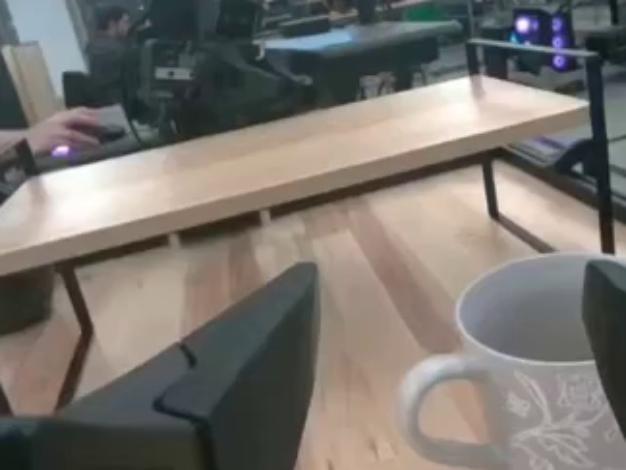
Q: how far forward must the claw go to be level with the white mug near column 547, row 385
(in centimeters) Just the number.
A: 11.1
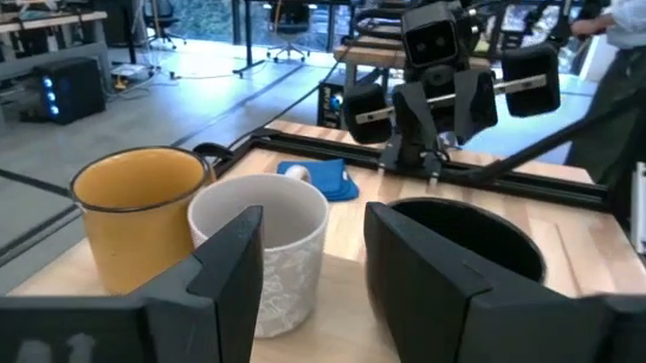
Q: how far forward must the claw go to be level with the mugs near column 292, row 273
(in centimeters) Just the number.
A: 12.1
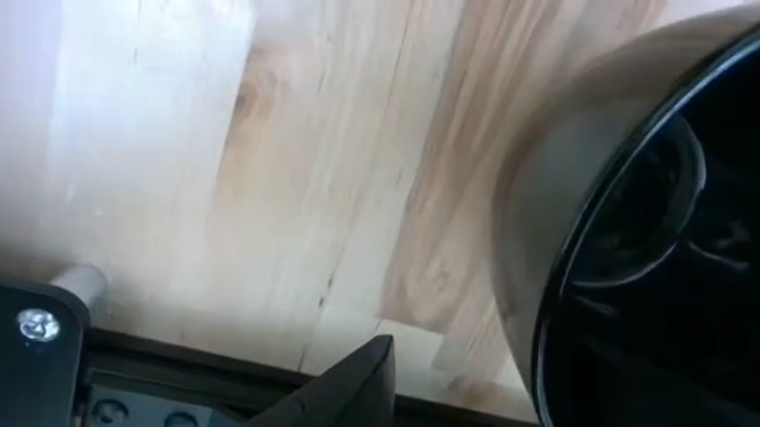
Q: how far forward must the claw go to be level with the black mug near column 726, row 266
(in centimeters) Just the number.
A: 6.2
